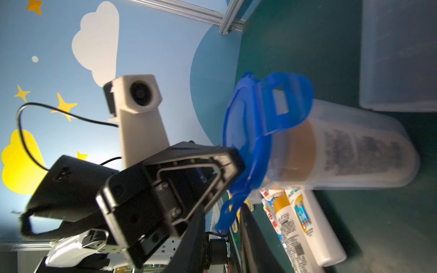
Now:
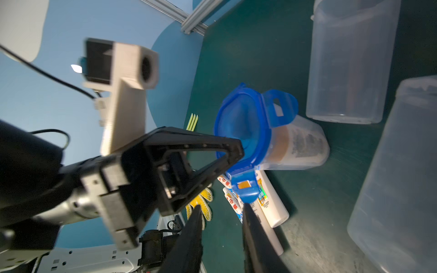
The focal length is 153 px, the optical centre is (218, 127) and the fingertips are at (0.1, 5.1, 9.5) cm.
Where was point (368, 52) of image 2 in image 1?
out of view
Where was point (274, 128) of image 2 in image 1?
[275, 132]
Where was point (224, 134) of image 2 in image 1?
[230, 144]
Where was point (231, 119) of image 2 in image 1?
[235, 124]
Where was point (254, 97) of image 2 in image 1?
[251, 90]
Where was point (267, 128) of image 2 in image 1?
[263, 134]
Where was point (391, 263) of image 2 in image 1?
out of view
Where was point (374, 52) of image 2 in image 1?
out of view
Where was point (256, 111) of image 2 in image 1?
[252, 110]
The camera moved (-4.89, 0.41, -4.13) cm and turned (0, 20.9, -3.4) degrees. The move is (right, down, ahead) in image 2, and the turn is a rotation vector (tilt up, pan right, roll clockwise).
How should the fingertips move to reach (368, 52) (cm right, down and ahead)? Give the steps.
In image 1: out of view, so can't triangulate
Depth ≈ 14.8 cm
Right of the camera ≈ 14.5 cm
Down from the camera ≈ -6.7 cm
From the fingertips = (right, down, depth) - fingertips = (14.5, -6.7, 14.8) - (0.1, 5.1, 9.5) = (14.4, -11.8, 5.3) cm
Between the fingers? no
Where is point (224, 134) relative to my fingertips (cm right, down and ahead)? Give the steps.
In image 1: (230, 144)
Lens distortion: small
Corrected for the turn = (230, 144) rotated by (0, -20.9, 3.4) degrees = (172, 144)
Shift in x = 172 - 224 = -52 px
Pixels from centre = 172 - 218 = -46 px
Depth = (focal length * move right - pixels from centre * move ahead) / shift = (153 * (-4.89) - (-46) * (-4.13)) / (-52) = (-748.17 - 189.98) / (-52) = -938.15 / (-52) = 18.0 cm
Right of the camera = (x - centre x) * depth / focal length = (224 - 218) * 18.0 / 153 = 0.7 cm
Down from the camera = (y - centre y) * depth / focal length = (134 - 127) * 18.0 / 153 = 0.8 cm
From the fingertips = (right, down, depth) - fingertips = (0.7, 0.8, 18.0) - (0.1, 5.1, 9.5) = (0.6, -4.3, 8.5) cm
Between the fingers? no
